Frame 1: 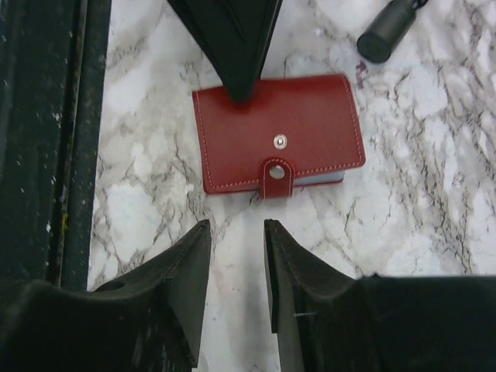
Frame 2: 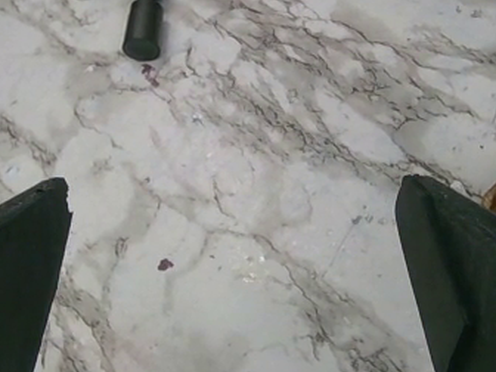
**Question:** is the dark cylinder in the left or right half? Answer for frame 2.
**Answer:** left

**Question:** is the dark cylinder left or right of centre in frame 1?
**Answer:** right

